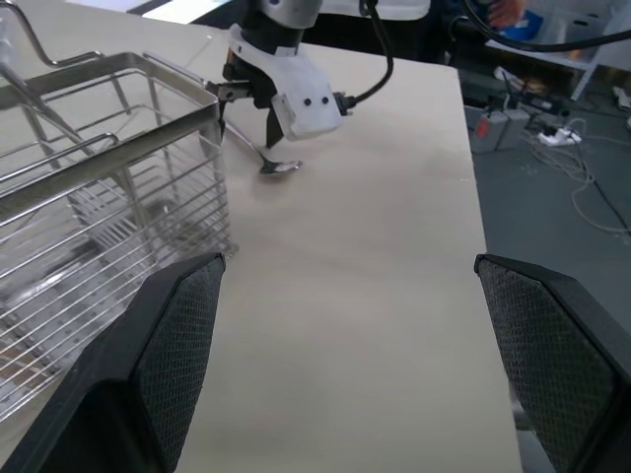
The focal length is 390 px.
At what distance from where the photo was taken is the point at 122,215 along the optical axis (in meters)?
0.22

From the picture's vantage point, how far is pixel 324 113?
1.014ft

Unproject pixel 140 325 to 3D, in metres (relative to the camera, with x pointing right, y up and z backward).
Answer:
(-0.029, -0.014, -0.064)

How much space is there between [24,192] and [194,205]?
12.4 centimetres

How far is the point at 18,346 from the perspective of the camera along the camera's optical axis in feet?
0.69

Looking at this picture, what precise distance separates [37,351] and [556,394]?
0.25 meters

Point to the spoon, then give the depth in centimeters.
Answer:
[278,167], 37.9 centimeters

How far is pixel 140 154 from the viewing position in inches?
7.41

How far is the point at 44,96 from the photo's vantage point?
0.21 meters

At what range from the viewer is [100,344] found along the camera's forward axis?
0.206 ft

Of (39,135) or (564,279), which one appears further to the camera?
(39,135)

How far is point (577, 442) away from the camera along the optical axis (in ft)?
0.21

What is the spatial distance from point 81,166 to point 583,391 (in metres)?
0.18

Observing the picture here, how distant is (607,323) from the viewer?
65 mm

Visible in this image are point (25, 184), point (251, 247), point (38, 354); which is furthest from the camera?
point (251, 247)

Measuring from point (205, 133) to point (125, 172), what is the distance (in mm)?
49

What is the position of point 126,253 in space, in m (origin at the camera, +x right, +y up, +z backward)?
(-0.121, -0.009, -0.249)

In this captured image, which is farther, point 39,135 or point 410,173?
point 410,173
